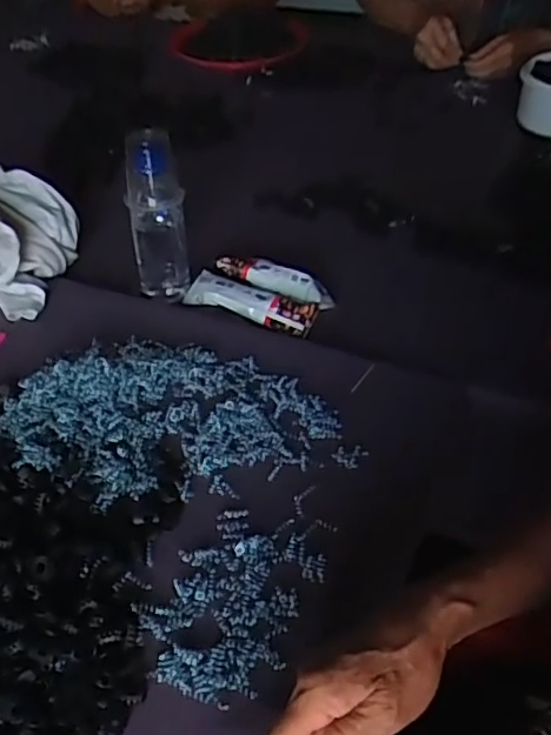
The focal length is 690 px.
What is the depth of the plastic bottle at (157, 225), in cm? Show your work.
Opposite edges: (148, 128), (162, 299)
Physical span ≈ 18.8 cm
Span in the image = √((162 − 148)² + (299 − 128)²) = 172 px
Distance = focal length × physical span / span in the image = 690 × 18.8 / 172 = 75.4 cm
